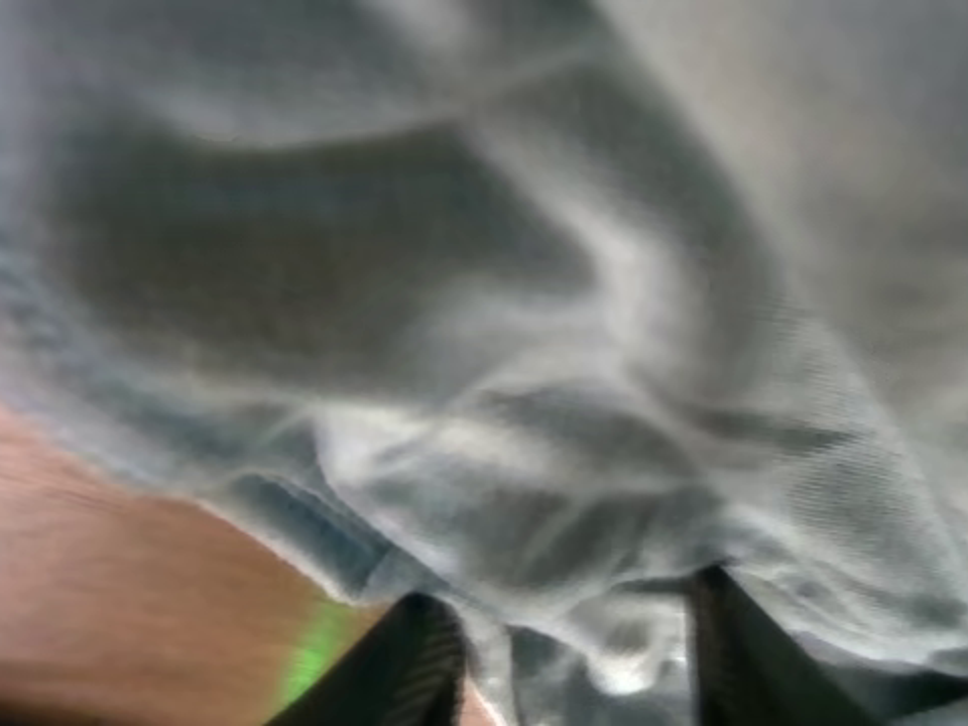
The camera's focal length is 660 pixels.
**Distance between end-effector fingertips and the shirt seen at (638, 303)?
1) 0.031 m 2) 0.051 m**
2

